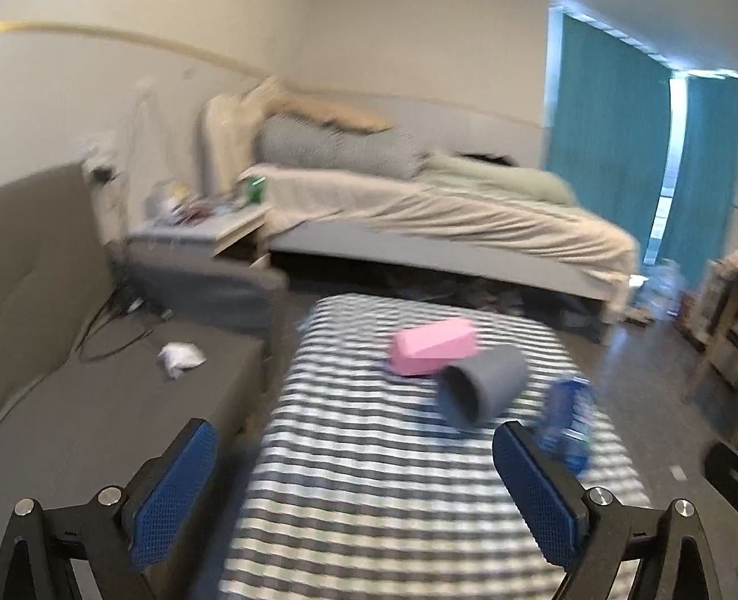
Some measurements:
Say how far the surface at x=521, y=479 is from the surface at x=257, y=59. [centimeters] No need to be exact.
229 centimeters
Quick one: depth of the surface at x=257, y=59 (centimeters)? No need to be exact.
165 centimeters
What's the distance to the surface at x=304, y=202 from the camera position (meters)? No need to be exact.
1.47 meters
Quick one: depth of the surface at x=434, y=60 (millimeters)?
2358 millimeters
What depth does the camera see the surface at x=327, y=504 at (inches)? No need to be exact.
9 inches
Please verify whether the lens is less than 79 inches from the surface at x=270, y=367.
Yes
